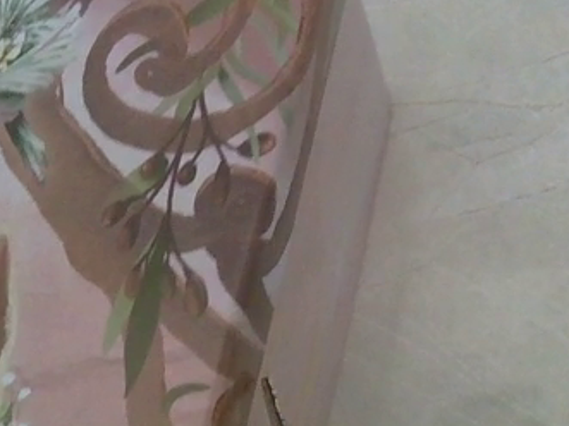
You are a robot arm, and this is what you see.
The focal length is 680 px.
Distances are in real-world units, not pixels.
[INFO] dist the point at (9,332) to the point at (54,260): 14 millimeters
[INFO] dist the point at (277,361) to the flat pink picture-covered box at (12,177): 57 millimeters
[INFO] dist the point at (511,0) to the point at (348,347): 110 millimeters
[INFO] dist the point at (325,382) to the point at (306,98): 75 millimeters
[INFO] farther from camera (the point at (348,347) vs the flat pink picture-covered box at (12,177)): The point at (348,347)
